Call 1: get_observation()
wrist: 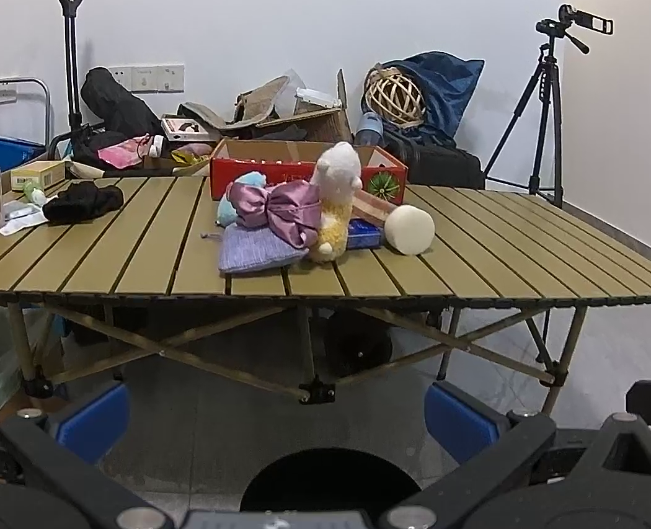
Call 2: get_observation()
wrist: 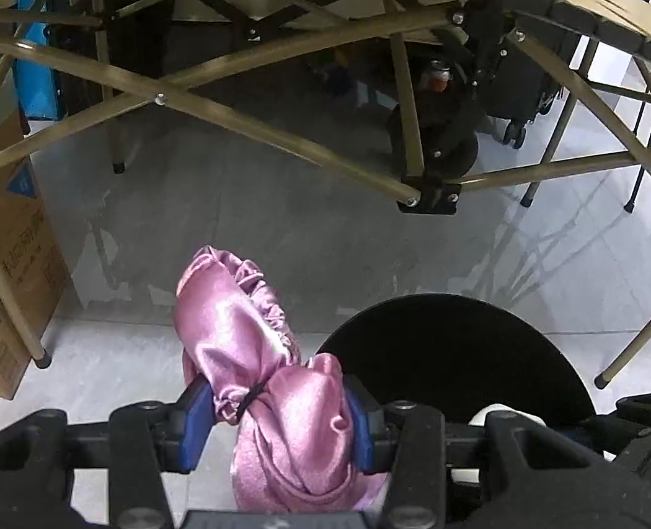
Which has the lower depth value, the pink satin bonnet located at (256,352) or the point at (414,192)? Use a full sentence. From the camera's viewpoint, the closer of the pink satin bonnet located at (256,352) and the point at (414,192) is the pink satin bonnet located at (256,352).
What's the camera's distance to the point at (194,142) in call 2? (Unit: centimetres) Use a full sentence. Measured from the camera, the point at (194,142) in call 2 is 88.8 centimeters away.
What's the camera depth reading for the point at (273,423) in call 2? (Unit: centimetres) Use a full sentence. The picture puts the point at (273,423) in call 2 at a depth of 12.4 centimeters.
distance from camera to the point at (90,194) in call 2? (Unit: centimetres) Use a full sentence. The point at (90,194) in call 2 appears at a camera distance of 75.1 centimeters.
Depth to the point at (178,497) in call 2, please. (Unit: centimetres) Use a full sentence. The distance between the lens and the point at (178,497) in call 2 is 44.8 centimeters.
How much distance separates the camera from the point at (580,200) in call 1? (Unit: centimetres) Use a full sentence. Seen from the camera, the point at (580,200) in call 1 lies at a depth of 276.7 centimeters.
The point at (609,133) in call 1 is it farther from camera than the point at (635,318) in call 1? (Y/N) Y
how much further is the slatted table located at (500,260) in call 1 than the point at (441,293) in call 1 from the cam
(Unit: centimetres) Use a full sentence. The depth of the slatted table located at (500,260) in call 1 minus the depth of the point at (441,293) in call 1 comes out to 12.0 centimeters.
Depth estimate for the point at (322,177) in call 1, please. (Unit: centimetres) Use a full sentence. The z-distance from the camera to the point at (322,177) in call 1 is 50.6 centimeters.
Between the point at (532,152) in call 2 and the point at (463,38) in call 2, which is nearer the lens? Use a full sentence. Of the point at (532,152) in call 2 and the point at (463,38) in call 2, the one nearer the lens is the point at (463,38) in call 2.
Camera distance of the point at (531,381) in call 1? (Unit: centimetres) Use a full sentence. The distance between the lens and the point at (531,381) in call 1 is 117.4 centimeters.
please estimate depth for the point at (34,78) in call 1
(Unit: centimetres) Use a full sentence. The camera is separated from the point at (34,78) in call 1 by 122.5 centimeters.
